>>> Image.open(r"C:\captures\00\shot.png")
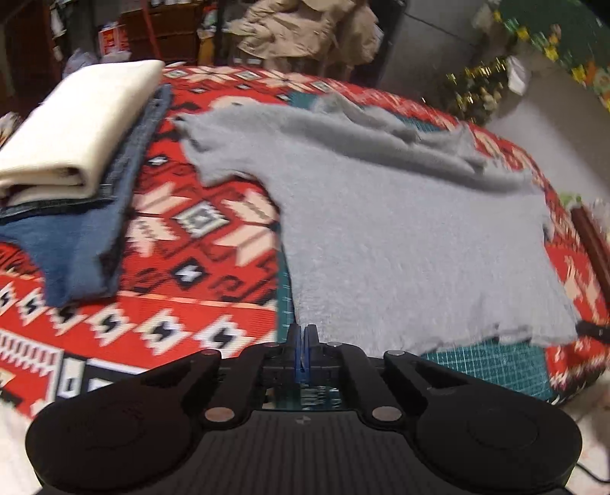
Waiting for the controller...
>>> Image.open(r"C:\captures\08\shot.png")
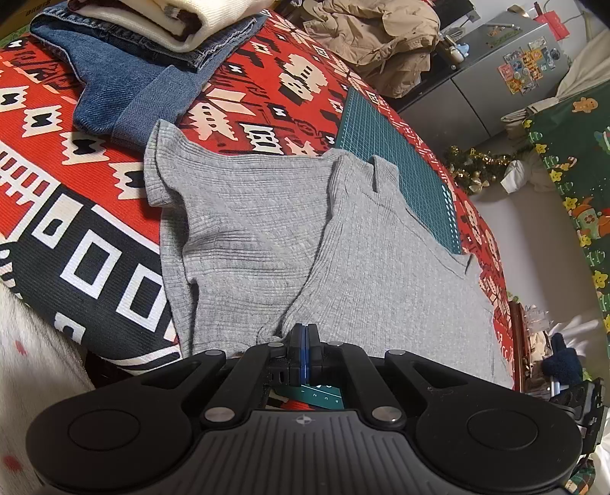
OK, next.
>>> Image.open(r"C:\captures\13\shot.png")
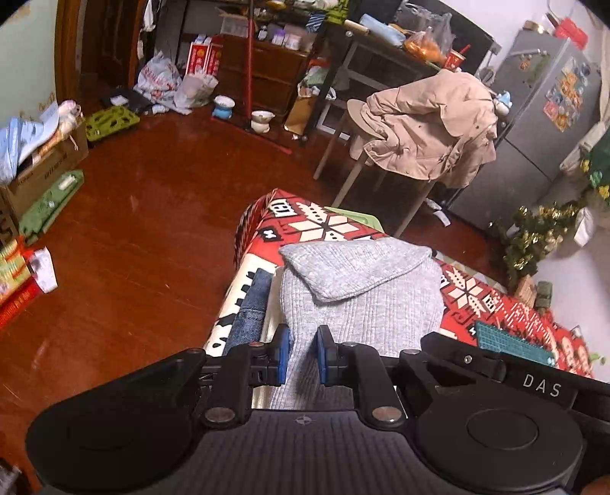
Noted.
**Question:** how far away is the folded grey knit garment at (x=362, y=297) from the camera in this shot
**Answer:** 6.9 inches.

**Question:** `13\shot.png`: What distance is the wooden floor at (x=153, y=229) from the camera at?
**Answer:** 33.5 inches.

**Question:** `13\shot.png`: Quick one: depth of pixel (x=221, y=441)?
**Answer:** 2.0 inches.

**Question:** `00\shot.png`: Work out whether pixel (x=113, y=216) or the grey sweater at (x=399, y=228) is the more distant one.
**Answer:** The grey sweater at (x=399, y=228).

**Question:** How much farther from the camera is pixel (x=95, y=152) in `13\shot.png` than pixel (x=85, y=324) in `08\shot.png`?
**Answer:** 33.7 inches.

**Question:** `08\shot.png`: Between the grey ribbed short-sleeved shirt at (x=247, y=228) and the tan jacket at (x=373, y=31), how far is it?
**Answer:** 42.8 inches.

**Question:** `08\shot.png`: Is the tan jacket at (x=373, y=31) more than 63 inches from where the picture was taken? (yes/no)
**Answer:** No.

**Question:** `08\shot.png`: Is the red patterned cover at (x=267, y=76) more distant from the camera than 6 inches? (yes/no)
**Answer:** Yes.

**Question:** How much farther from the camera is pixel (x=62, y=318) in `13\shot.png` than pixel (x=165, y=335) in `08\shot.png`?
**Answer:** 17.9 inches.

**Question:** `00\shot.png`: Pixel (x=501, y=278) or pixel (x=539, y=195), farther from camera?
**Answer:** Pixel (x=539, y=195).

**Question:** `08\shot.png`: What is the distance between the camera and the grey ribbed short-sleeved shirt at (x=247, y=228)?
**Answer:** 6.2 inches.

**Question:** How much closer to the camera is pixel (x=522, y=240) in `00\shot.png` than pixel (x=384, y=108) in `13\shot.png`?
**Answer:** 23.0 inches.

